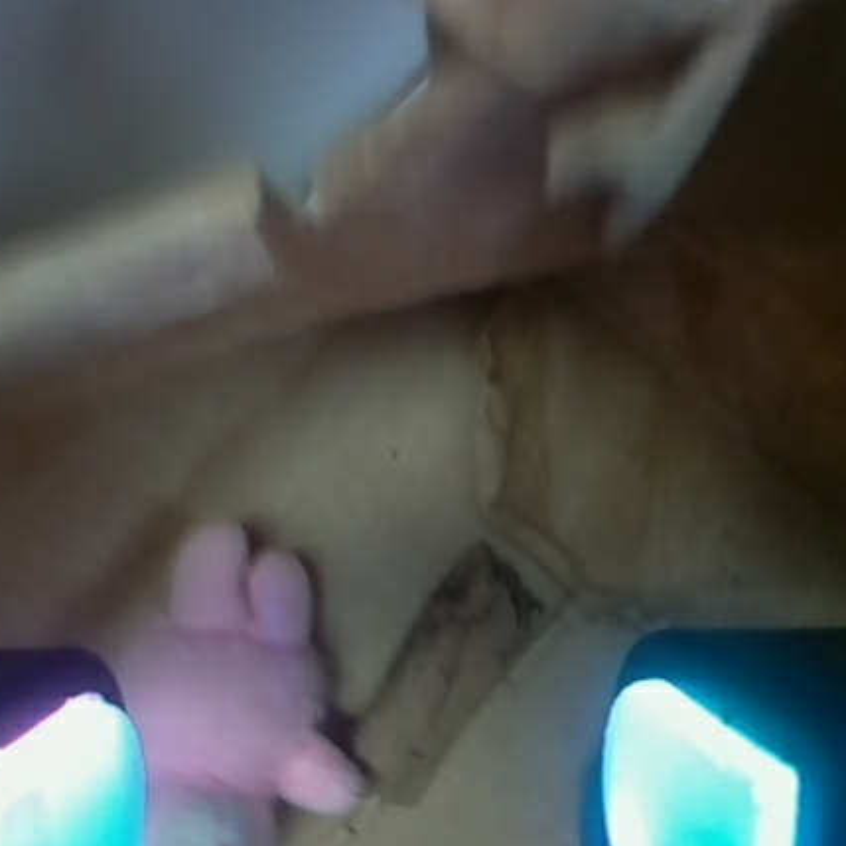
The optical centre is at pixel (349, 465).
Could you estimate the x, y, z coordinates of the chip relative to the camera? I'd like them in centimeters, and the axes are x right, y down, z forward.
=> (2.0, 4.1, 13.4)
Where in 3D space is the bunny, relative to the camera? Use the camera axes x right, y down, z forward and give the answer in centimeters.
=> (-2.0, 4.0, 12.4)
